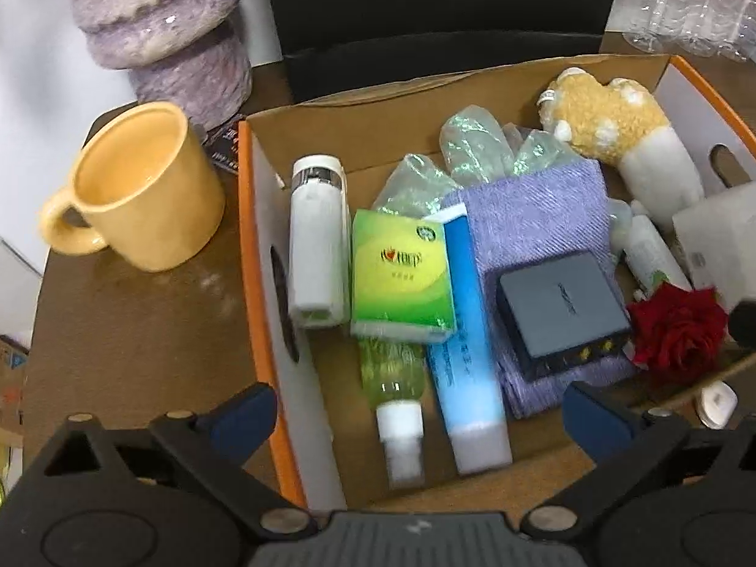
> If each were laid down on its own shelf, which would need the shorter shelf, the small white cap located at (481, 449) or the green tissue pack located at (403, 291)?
the small white cap
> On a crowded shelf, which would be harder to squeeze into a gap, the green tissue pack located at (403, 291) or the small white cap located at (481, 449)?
the green tissue pack
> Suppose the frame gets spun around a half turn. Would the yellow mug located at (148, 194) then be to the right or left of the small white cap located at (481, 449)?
right
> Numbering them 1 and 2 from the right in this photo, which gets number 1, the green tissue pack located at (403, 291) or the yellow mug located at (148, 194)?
the green tissue pack
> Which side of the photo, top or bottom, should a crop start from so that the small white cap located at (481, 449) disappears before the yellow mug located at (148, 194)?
bottom
